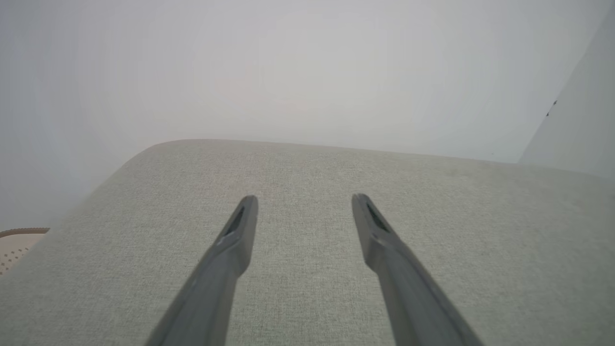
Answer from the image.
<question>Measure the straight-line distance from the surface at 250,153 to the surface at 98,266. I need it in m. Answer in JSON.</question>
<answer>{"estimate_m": 0.234}</answer>
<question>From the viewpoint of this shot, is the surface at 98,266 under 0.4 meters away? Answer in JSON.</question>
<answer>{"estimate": true}</answer>
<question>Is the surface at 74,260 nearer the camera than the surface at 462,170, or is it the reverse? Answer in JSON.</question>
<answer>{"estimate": "surface at 74,260"}</answer>
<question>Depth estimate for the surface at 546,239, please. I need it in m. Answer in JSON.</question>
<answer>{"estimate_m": 0.266}</answer>
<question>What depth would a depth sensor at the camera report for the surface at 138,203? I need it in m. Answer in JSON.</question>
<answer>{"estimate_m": 0.281}</answer>
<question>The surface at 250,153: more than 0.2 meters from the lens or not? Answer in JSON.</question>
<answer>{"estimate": true}</answer>
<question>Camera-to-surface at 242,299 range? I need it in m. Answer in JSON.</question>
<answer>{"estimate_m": 0.197}</answer>
